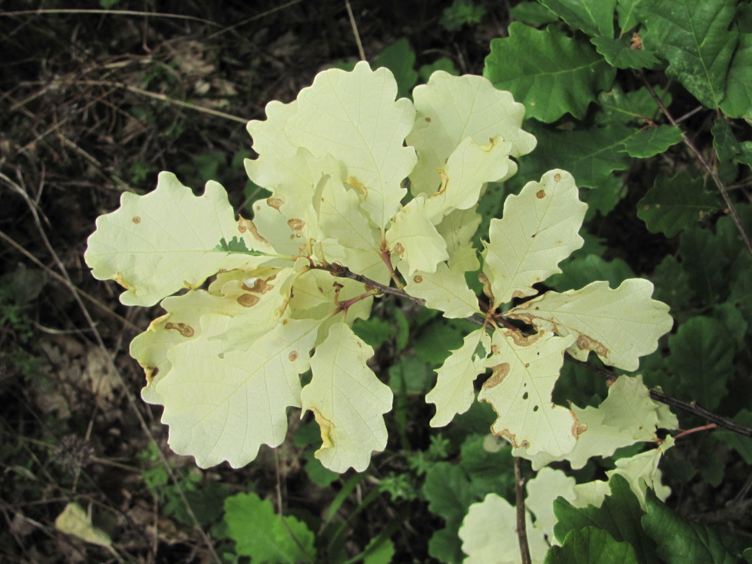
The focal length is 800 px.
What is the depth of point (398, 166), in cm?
38.6
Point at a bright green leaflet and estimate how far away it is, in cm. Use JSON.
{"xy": [547, 71], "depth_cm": 45.6}
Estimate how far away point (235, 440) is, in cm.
38.9
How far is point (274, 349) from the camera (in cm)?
39.5
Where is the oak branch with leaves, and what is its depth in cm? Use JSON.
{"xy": [360, 260], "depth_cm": 40.5}
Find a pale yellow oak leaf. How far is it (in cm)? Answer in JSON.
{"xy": [165, 241], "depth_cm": 39.1}
